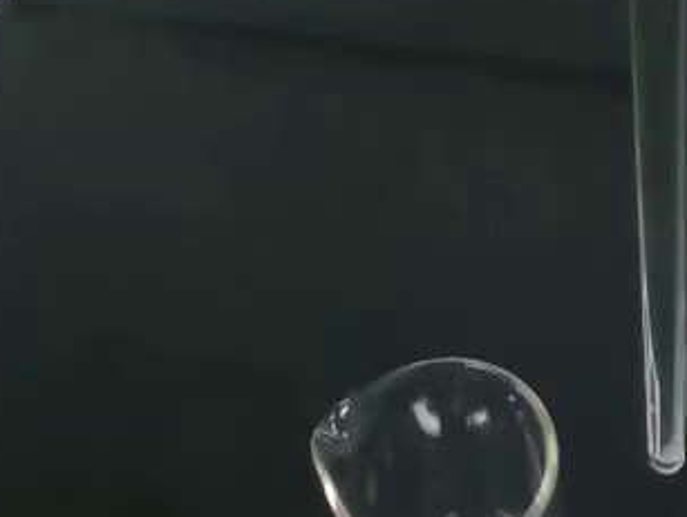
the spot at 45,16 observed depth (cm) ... 72
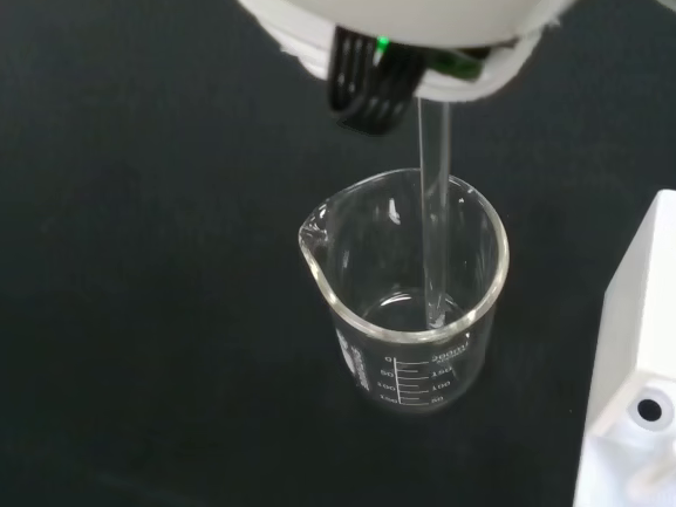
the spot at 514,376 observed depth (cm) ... 32
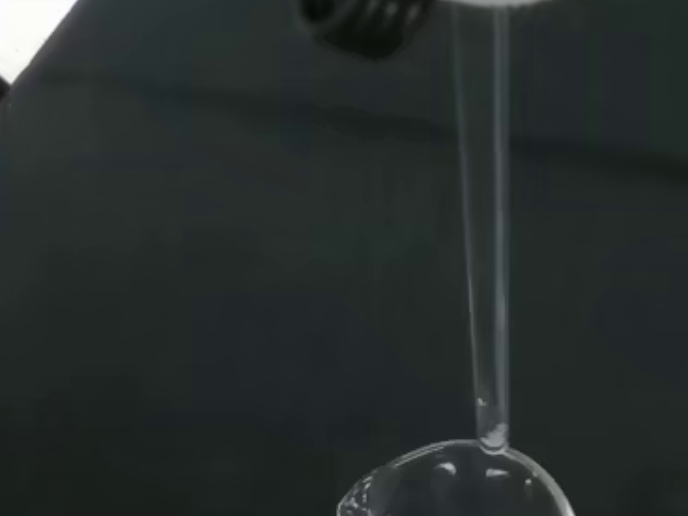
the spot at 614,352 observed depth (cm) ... 50
